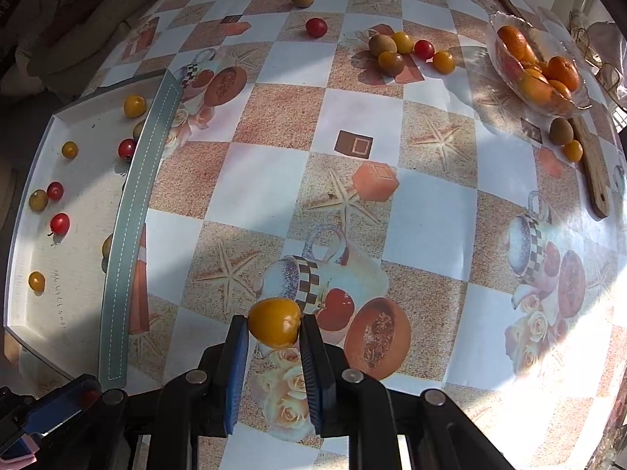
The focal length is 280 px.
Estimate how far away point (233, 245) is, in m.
0.192
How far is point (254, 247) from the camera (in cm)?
18.8
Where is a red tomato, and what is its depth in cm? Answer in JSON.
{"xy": [423, 47], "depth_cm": 16.6}
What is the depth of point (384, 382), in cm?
15.1
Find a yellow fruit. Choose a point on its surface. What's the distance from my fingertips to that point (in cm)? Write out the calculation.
Where the fingertips would meet: at (274, 330), depth ≈ 12.9 cm
Yellow fruit: at (275, 317), depth ≈ 10.9 cm
Forward = object depth − fingertip depth = 10.9 − 12.9 = -2.0 cm
Right of the fingertips ≈ 0.0 cm
Down from the fingertips ≈ -1.1 cm
Total distance = √(forward² + right² + down²) = √((-2.0)² + 0.0² + (-1.1)²) = 2.3 cm
